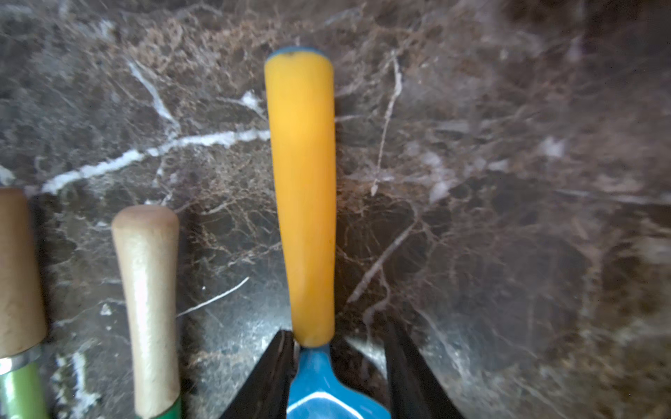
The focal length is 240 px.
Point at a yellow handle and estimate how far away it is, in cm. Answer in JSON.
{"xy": [299, 70], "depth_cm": 7.9}
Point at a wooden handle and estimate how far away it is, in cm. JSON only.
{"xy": [145, 226], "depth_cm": 9.1}
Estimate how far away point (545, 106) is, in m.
0.09
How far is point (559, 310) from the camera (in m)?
0.10
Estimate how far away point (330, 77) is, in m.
0.08
